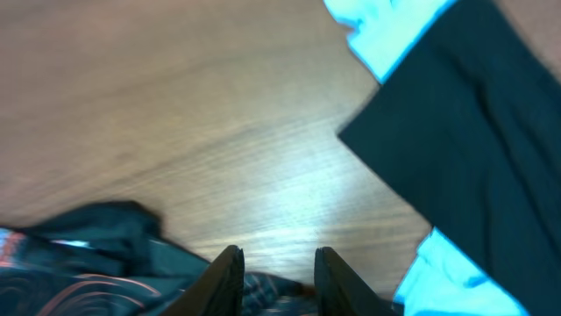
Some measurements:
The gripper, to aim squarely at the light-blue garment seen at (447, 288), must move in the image down.
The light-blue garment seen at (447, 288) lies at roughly 26.9 cm from the camera.
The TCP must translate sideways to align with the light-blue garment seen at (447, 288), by 16.1 cm to the right.
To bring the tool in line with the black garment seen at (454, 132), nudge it right.
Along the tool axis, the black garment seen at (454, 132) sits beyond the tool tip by 19.7 cm.
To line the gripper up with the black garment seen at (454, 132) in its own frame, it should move 17.5 cm to the right and 2.4 cm down.
